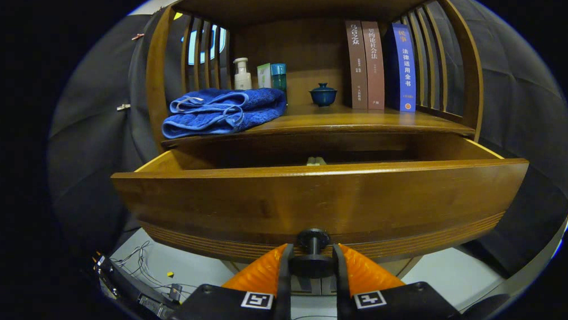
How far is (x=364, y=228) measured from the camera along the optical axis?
12.8cm

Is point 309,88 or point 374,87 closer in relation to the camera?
point 374,87

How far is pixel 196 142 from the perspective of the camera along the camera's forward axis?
10.43 inches

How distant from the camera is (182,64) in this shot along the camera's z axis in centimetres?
29.7

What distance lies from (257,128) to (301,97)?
0.341 m

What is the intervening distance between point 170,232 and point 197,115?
0.189 meters

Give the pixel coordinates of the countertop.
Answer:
(344,120)

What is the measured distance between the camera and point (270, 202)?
134 millimetres

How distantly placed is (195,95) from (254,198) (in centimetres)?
27.6

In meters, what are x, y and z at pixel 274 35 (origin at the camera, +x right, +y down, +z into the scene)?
(-0.053, -0.453, 0.455)

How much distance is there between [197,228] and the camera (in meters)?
0.163

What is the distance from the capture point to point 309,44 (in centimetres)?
45.1

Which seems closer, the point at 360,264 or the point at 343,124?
the point at 360,264

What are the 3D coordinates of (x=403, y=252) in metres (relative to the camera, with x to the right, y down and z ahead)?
(0.103, 0.095, 0.117)

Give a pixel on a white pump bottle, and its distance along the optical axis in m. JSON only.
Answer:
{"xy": [241, 74], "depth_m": 0.426}

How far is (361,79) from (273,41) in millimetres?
333

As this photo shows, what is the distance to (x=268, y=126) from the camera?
25.8 cm

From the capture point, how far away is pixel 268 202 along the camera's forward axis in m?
0.134

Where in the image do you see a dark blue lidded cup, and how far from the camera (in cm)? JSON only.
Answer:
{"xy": [322, 95], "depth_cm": 41.0}

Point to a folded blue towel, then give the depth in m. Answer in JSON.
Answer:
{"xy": [223, 110], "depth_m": 0.236}

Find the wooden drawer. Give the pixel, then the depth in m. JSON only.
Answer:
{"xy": [319, 200], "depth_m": 0.126}

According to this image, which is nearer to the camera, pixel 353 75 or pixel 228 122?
pixel 228 122
